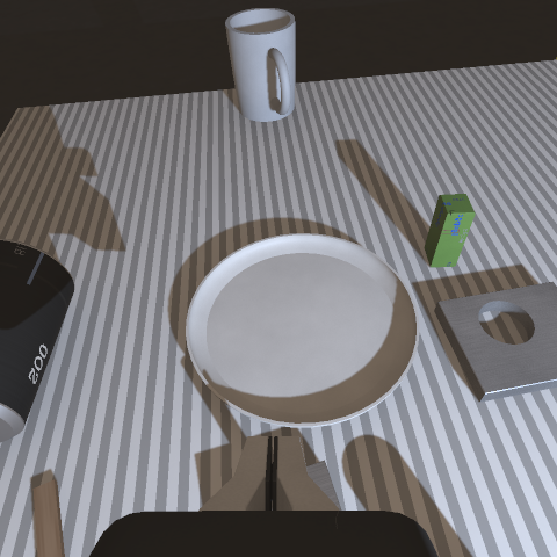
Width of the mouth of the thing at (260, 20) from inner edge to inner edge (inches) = 2.5
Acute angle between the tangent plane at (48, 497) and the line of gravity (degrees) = 90
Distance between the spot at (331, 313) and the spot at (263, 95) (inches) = 10.9
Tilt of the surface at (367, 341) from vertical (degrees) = 90
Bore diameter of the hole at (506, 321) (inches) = 1.4
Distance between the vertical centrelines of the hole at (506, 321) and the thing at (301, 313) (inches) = 5.5
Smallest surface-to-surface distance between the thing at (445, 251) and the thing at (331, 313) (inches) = 1.4
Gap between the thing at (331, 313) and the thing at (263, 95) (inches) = 6.4
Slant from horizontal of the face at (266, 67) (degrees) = 88
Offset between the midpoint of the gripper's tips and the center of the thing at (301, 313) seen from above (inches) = 5.0
